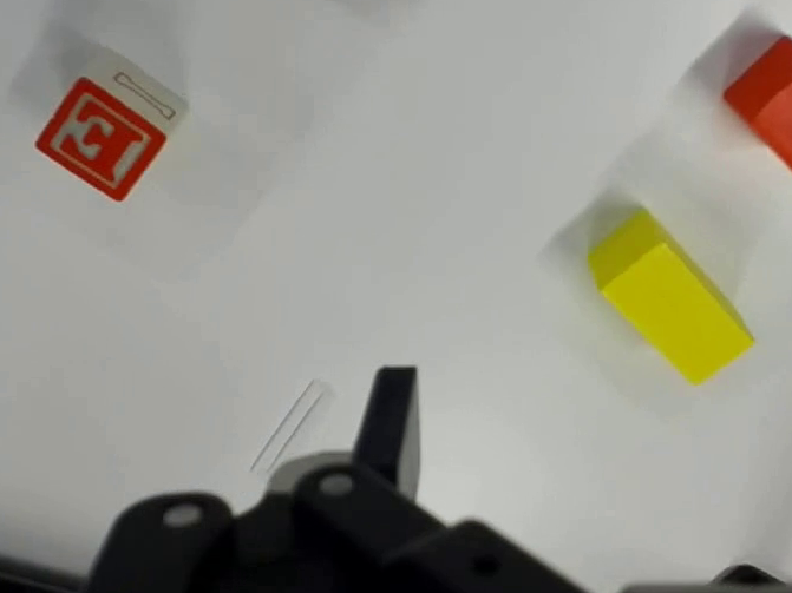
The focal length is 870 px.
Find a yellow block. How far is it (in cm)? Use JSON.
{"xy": [673, 302], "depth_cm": 31.2}
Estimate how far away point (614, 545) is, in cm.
40.6
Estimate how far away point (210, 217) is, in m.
0.306
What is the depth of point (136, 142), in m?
0.258
